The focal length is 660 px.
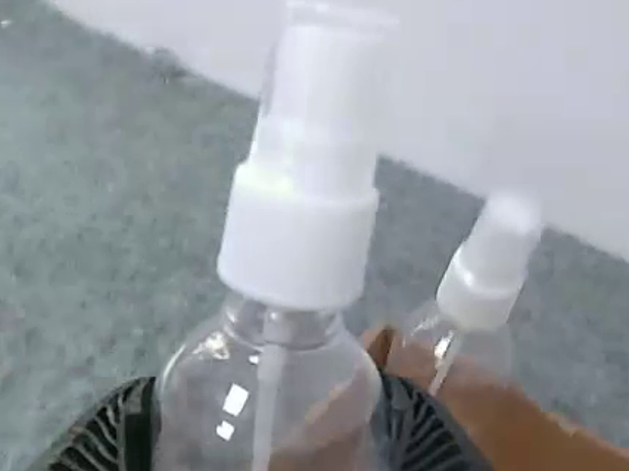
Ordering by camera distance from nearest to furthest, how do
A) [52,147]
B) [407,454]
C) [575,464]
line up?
[407,454] < [575,464] < [52,147]

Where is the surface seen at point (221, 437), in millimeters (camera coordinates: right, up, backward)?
(-16, -34, -111)

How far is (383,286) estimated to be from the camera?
0.394 m

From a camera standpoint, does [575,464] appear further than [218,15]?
No

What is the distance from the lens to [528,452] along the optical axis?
289 millimetres

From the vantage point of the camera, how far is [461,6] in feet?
1.519

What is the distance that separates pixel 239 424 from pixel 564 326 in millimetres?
348

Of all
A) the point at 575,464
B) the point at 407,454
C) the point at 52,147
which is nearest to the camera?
the point at 407,454

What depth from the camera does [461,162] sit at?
525 mm

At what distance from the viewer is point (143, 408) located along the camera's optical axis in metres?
0.115

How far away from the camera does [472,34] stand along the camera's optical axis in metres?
0.469

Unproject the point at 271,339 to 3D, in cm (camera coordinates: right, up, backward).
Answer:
(-0.7, -1.7, -10.8)

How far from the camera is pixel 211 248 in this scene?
36.7 centimetres

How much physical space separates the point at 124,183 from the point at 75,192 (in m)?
0.029

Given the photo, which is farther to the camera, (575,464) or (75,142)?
(75,142)

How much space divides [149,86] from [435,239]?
0.243 m

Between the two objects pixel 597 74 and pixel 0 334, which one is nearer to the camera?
pixel 0 334

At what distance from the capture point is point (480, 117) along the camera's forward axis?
1.631ft

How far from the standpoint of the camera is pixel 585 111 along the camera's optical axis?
45.5 cm

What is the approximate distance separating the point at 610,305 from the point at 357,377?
0.368 m

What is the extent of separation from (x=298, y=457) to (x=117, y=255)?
0.266m

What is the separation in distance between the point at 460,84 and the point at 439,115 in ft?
0.099

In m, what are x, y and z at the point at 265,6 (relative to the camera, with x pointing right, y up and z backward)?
(-0.040, 0.185, -0.545)
